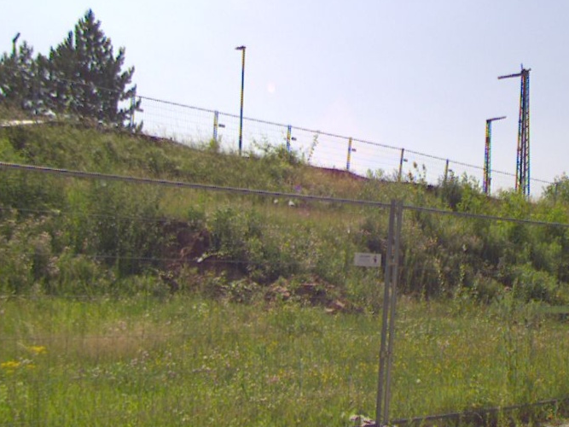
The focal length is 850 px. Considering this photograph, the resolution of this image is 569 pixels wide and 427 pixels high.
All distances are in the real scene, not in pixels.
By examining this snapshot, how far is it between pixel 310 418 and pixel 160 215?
1362cm

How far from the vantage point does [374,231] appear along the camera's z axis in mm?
22408

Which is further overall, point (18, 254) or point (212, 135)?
point (212, 135)

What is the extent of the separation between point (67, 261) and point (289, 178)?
17057 mm

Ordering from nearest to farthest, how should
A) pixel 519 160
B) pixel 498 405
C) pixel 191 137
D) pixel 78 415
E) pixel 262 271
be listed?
1. pixel 78 415
2. pixel 498 405
3. pixel 262 271
4. pixel 191 137
5. pixel 519 160

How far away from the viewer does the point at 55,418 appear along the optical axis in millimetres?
6085

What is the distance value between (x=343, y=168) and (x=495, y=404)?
27.0m

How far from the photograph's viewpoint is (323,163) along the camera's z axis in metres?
34.5

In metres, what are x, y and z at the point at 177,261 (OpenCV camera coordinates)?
(-2.39, 1.06, 19.19)

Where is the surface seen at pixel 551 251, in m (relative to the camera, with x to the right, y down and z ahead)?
(8.74, 1.19, 27.27)

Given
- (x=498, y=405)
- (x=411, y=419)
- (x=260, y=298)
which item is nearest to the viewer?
(x=411, y=419)

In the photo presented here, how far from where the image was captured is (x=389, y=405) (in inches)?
288

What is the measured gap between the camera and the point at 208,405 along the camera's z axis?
7.01 m

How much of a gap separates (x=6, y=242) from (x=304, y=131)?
838 inches

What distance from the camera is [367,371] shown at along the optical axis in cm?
917

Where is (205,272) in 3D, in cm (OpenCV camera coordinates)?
(-174, 126, 1869)

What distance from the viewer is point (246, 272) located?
18.6 m

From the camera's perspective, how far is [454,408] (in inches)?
303

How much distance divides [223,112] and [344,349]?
21.1m

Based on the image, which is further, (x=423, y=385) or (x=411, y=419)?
(x=423, y=385)

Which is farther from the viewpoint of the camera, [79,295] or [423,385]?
[79,295]

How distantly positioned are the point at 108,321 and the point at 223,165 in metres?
17.7

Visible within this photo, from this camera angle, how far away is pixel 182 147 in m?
29.4
